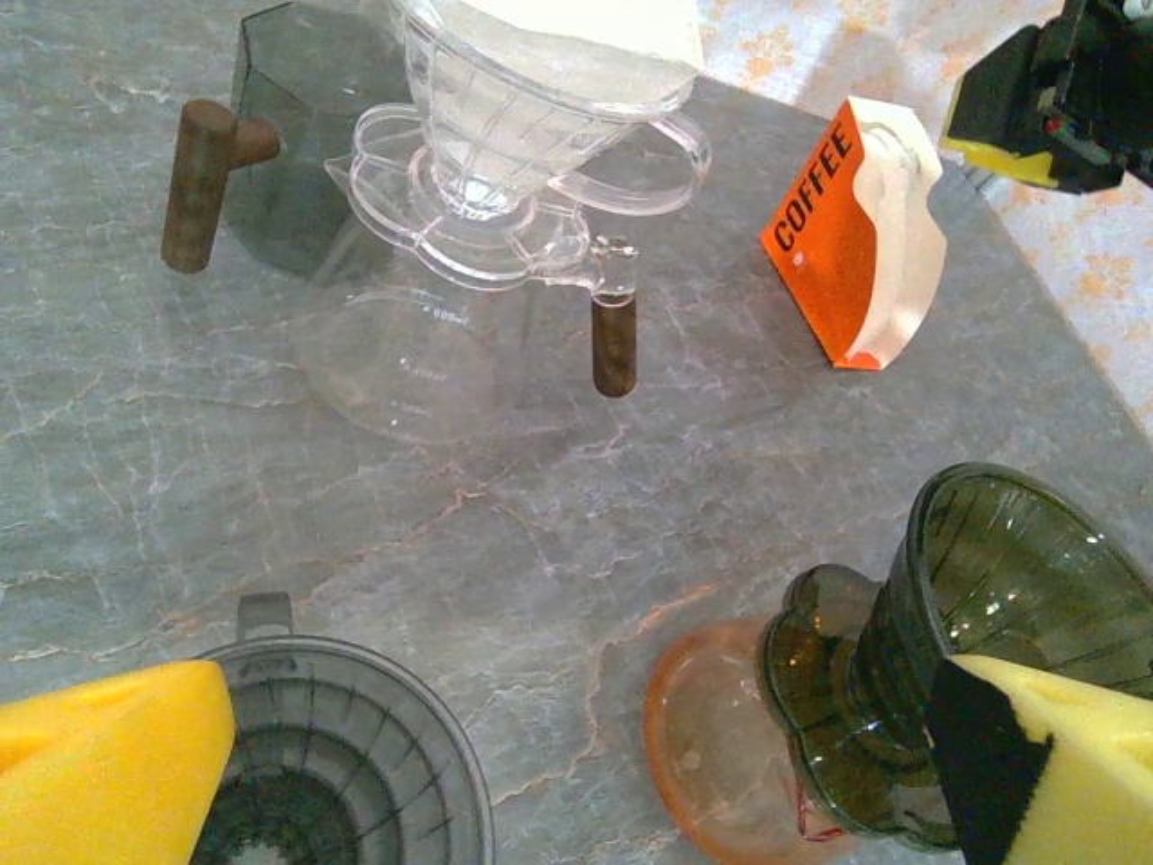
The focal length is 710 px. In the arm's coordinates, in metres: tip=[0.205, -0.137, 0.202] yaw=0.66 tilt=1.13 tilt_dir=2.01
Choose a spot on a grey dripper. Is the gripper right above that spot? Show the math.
Grey dripper: at (344, 777)
Spot straight below the gripper: (363, 829)
Offset right in the picture ≈ -0.009 m
Offset up in the picture ≈ 0.013 m
Picture right, in the arm's axes = (cos(yaw), sin(yaw)) = (cos(0.66), sin(0.66)) = (0.790, 0.613)
Picture up, in the arm's axes = (-sin(yaw), cos(yaw)) = (-0.613, 0.790)
Move = offset right × picture right + offset up × picture up = -0.009 × (0.790, 0.613) + 0.013 × (-0.613, 0.790) = (-0.015, 0.005) m
New position = tip + move = (0.205, -0.137) + (-0.015, 0.005) = (0.190, -0.132) m
Length of the move = √((-0.015)² + 0.005²) = 0.016 m
Lined up (within 0.02 m)? 0.016 < 0.02, so yes
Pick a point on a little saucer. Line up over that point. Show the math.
Little saucer: at (712, 730)
Spot straight below the gripper: (363, 829)
Offset right in the picture ≈ 0.152 m
Offset up in the picture ≈ 0.051 m
Picture right, in the arm's axes = (cos(yaw), sin(yaw)) = (cos(0.66), sin(0.66)) = (0.790, 0.613)
Picture up, in the arm's axes = (-sin(yaw), cos(yaw)) = (-0.613, 0.790)
Move = offset right × picture right + offset up × picture up = 0.152 × (0.790, 0.613) + 0.051 × (-0.613, 0.790) = (0.089, 0.133) m
New position = tip + move = (0.205, -0.137) + (0.089, 0.133) = (0.294, -0.004) m
Length of the move = √(0.089² + 0.133²) = 0.160 m
Already lined up (within 0.02 m)? 0.160 ≥ 0.02, so no
